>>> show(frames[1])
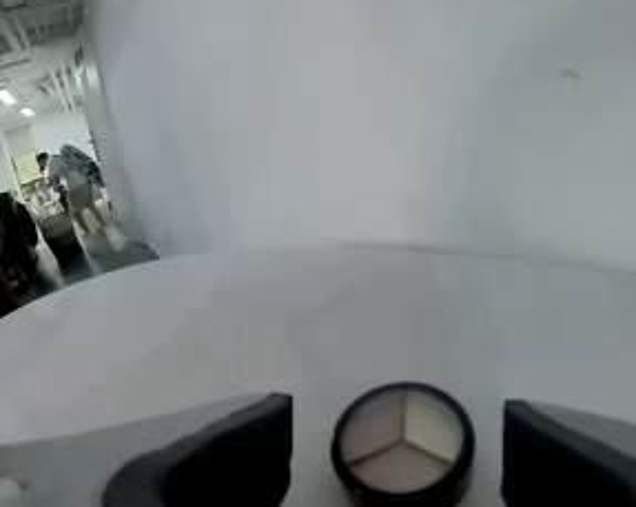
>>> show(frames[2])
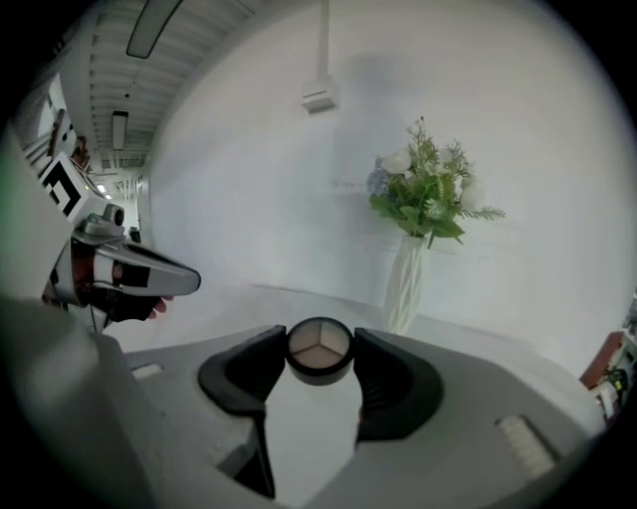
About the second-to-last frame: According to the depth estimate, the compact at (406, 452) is 0.098 meters from the camera.
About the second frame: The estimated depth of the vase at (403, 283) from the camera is 0.238 meters.
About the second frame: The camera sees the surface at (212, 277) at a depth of 0.754 meters.
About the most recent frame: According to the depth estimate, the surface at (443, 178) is 0.140 meters from the camera.
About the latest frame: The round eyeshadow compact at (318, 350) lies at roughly 0.091 meters from the camera.
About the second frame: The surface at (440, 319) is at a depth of 0.312 meters.
